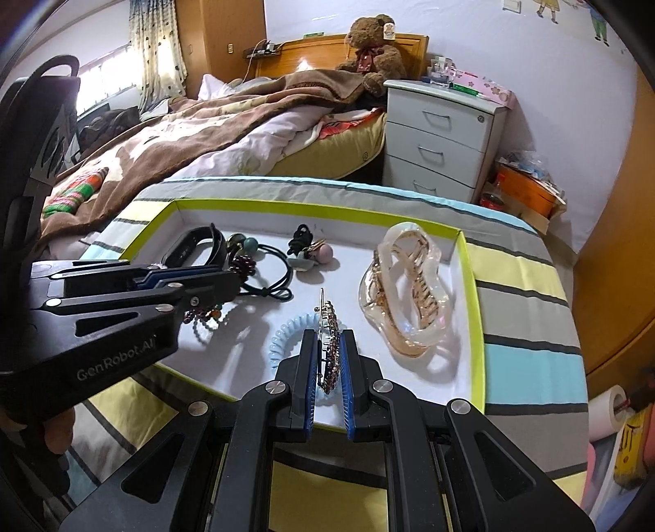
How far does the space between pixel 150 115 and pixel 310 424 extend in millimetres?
2668

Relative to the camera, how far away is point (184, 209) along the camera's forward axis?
23.0 centimetres

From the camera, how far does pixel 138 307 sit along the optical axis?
77mm

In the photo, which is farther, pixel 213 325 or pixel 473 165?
pixel 473 165

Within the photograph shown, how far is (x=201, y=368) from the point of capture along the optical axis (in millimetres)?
141

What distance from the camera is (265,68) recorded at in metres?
1.48

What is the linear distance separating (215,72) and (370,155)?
5.243ft

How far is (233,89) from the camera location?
1266 millimetres

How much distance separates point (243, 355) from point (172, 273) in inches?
2.64

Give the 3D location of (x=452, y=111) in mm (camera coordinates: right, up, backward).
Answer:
(406, 525, -606)

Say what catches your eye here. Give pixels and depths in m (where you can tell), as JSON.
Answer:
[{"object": "light blue coil hair tie", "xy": [287, 336]}, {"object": "rhinestone hair clip", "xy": [330, 352], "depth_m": 0.115}]

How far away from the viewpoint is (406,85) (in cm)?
64.8

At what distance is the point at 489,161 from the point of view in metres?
0.74

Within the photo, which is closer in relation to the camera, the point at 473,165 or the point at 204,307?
the point at 204,307

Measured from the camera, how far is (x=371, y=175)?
1036 millimetres

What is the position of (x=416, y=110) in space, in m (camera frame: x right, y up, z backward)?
(0.312, 0.566, -0.691)

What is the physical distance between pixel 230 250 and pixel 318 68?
5.497ft

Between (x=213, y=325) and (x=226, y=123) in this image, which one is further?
(x=226, y=123)
